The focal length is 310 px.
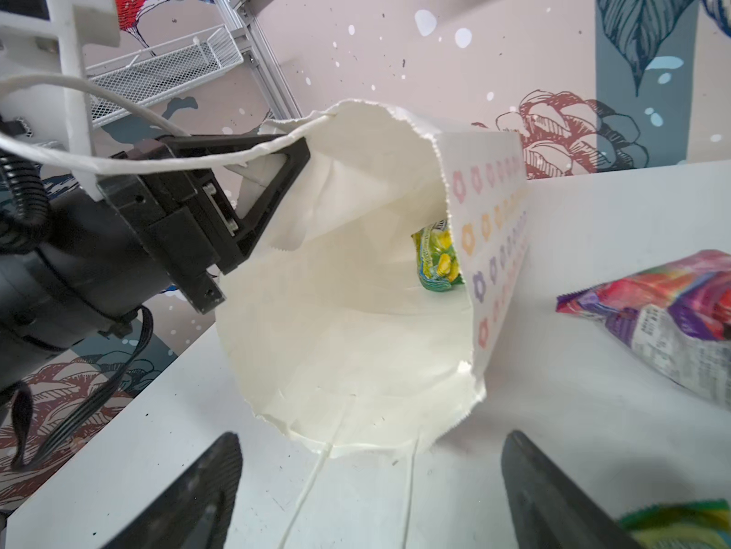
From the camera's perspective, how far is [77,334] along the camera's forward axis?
141mm

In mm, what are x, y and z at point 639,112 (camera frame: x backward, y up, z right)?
(-363, 182, 332)

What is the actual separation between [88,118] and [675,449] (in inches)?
13.33

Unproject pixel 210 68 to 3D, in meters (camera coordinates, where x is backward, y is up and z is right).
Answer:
(-0.542, 0.338, -0.272)

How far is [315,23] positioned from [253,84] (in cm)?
18.4

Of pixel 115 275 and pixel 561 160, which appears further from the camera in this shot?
pixel 561 160

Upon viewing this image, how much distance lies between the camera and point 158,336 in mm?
562

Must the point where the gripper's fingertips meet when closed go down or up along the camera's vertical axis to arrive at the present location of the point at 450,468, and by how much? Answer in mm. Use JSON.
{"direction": "down", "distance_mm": 82}

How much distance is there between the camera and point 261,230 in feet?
0.606

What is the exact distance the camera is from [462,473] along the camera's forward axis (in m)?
0.218

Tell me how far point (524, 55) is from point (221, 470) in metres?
0.511

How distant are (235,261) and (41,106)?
9.3 centimetres

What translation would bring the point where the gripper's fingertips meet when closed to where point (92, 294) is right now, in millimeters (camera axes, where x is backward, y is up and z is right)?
(-42, 41, -123)

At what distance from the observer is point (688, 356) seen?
170 millimetres

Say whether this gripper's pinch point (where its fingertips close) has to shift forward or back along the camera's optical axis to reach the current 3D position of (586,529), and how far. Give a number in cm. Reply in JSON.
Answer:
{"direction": "back", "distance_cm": 3.5}

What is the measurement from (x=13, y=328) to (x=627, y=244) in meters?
0.443

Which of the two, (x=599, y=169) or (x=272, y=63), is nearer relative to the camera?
(x=599, y=169)

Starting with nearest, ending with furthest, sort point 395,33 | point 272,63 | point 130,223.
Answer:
point 130,223 → point 395,33 → point 272,63

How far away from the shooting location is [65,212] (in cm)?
13.5

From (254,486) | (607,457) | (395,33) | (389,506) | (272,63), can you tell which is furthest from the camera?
(272,63)

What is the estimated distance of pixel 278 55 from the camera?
0.622 m

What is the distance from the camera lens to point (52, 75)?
0.115m

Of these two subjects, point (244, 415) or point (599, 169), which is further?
point (599, 169)

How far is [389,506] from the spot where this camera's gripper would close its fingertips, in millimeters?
166

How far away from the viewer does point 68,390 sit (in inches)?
19.03

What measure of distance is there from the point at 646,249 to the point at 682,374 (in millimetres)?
157

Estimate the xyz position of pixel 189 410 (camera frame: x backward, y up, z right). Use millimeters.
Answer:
(-400, -162, -225)
